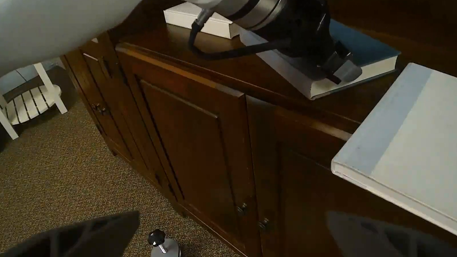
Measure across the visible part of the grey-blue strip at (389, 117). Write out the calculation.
True size ≈ 3.7 cm
Edge pixels: (374, 107), (401, 125)
Apparent size = √((401 − 374)² + (125 − 107)²) = 32 px
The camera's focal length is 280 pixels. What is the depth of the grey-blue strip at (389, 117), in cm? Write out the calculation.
Depth = focal length × true size / apparent size = 280 × 3.7 / 32 = 32.4 cm
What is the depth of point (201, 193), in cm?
81.9
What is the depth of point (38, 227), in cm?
120.8
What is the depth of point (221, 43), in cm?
55.2
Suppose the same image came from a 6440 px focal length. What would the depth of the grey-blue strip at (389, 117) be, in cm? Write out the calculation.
Depth = focal length × true size / apparent size = 6440 × 3.7 / 32 = 744.6 cm
